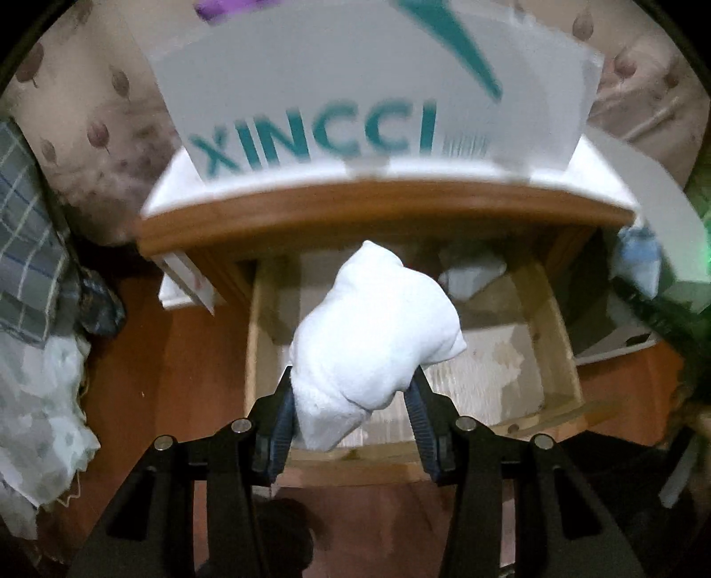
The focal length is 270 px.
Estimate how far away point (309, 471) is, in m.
0.168
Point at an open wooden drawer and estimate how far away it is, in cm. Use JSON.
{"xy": [557, 351], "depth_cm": 25.9}
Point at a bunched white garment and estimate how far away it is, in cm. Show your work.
Position in the image: (376, 337)
Edges: (321, 301), (393, 398)
Size in pixels = sqrt((393 - 321)^2 + (398 - 301)^2) = 121 px
Actual size: about 5.1 cm
Depth = focal length * actual size / size in pixels = 270 * 5.1 / 121 = 11.4 cm
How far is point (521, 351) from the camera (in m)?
0.317
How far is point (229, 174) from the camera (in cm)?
16.8
